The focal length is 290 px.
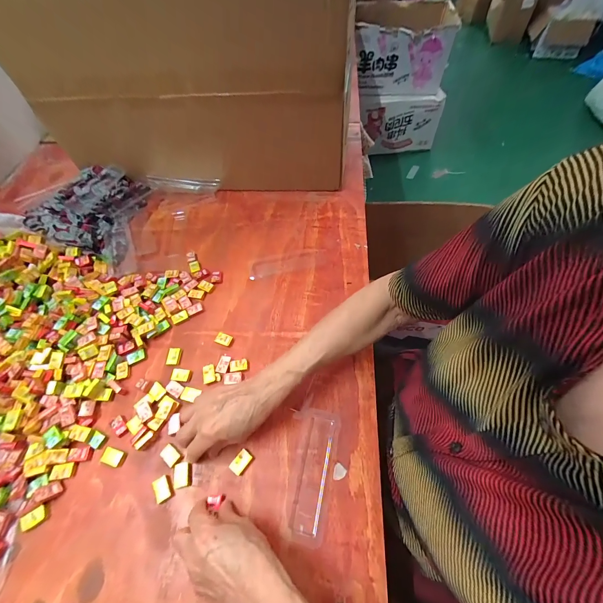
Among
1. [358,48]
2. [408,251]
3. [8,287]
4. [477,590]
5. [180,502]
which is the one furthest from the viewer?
[358,48]

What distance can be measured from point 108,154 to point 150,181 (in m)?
0.086

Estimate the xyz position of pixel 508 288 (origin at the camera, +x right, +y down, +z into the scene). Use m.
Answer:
(0.165, -0.010, 0.231)

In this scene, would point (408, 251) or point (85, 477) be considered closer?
point (85, 477)

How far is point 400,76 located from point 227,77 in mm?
1599

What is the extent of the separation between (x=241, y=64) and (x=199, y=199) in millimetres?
271

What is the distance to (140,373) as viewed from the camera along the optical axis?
439 mm

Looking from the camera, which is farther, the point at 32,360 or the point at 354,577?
the point at 32,360

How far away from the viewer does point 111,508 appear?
13.72 inches

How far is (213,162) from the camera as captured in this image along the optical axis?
1.980ft

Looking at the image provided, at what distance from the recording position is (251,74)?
58.1cm

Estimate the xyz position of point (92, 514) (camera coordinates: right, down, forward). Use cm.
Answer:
(-24.9, 25.4, 34.6)

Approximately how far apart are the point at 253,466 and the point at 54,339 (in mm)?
375

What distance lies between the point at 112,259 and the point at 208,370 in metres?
0.313

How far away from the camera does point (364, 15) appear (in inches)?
62.38

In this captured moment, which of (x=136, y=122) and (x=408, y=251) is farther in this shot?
(x=408, y=251)

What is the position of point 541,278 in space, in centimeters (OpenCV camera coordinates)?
(17.1, -1.7, 20.6)

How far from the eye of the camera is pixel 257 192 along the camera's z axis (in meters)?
0.660

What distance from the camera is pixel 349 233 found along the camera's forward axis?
57.8cm

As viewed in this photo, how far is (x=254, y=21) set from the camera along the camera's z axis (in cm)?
42.9

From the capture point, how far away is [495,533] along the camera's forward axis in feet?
0.676

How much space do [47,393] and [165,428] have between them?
0.182 m

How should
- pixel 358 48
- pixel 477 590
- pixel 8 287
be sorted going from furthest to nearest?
pixel 358 48, pixel 8 287, pixel 477 590
